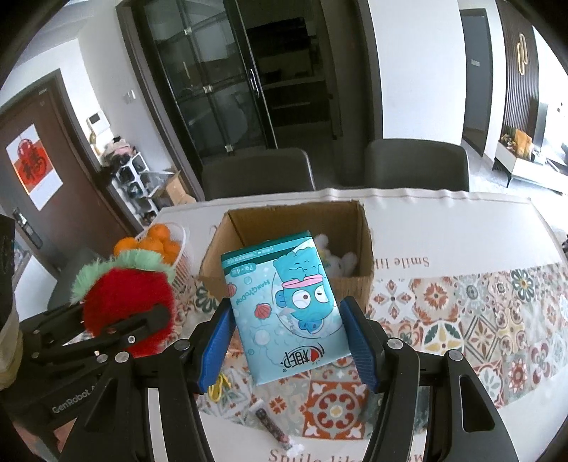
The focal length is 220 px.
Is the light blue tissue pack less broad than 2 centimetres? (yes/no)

no

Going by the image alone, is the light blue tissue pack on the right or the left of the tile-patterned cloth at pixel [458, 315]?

left

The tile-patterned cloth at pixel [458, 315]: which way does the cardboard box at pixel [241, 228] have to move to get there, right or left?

right

